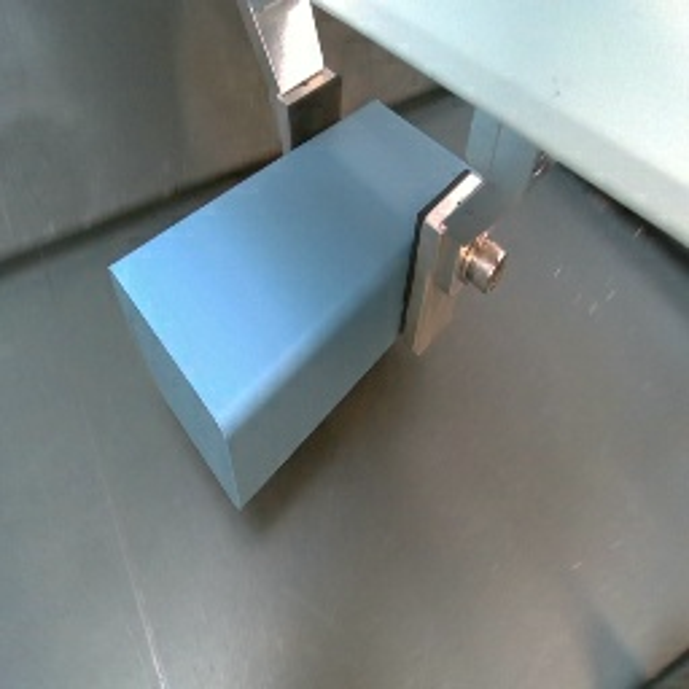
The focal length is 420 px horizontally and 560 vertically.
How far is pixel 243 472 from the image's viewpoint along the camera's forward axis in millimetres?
110

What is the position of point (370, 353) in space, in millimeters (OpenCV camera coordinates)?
(11, 2, 142)

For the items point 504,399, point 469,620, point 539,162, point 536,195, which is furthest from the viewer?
point 536,195

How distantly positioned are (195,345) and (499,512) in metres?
0.10

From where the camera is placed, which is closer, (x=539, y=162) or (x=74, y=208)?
(x=539, y=162)

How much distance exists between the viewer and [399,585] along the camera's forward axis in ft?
0.41

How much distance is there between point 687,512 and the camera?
0.473 feet

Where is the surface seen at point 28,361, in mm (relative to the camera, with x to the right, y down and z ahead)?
(-112, 4, 152)

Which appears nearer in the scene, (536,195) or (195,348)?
(195,348)

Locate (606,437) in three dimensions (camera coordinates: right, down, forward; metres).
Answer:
(0.101, 0.025, 0.156)

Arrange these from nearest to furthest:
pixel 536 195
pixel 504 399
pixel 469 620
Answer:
pixel 469 620
pixel 504 399
pixel 536 195

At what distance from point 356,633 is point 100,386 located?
10.7 cm

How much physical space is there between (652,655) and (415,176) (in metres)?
0.13

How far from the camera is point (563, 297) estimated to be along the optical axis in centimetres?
18.8

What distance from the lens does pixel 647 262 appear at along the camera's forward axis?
203 mm

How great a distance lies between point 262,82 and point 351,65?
0.165 ft

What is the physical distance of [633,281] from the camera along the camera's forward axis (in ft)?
0.65

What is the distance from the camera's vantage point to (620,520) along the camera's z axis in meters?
0.14

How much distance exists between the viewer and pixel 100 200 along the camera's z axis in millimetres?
176

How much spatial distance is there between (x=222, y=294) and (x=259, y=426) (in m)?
0.03

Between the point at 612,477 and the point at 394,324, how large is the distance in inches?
3.46

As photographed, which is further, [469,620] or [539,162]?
[469,620]

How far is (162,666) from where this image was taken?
0.11 m
